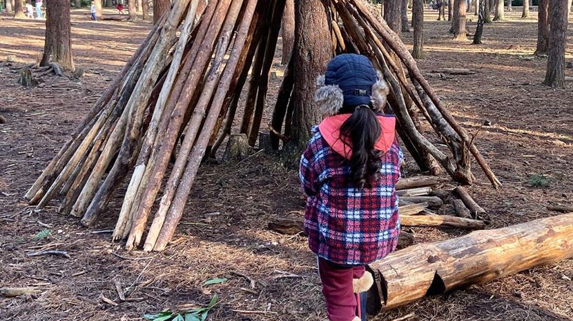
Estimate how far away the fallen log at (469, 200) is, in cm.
481.6
